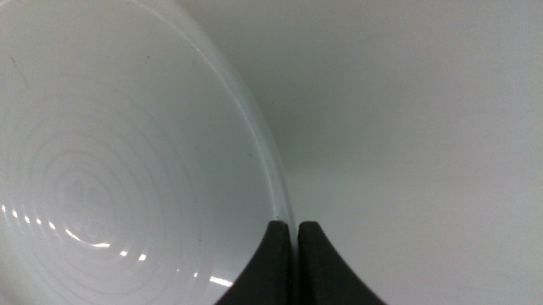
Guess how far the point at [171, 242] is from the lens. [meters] 0.167 m
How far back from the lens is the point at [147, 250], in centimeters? 17.1 cm
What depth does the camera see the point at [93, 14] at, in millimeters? 148 mm
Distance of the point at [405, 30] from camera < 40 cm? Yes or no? Yes
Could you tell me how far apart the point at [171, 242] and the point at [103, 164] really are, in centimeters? 4.5 cm
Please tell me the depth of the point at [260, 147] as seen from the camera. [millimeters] 229 mm
